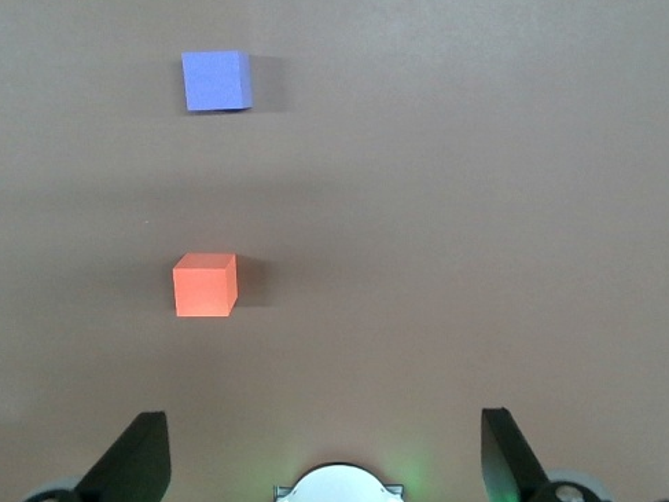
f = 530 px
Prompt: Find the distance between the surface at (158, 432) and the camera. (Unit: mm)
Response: 149 mm.

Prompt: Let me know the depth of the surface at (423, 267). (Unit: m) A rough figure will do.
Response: 0.68 m.

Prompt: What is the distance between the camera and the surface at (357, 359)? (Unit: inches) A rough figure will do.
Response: 28 in.

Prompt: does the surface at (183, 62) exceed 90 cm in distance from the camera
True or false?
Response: False.

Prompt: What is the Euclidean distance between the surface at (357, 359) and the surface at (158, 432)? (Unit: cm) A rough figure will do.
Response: 59 cm.

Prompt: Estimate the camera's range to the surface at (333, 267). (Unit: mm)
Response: 683 mm.

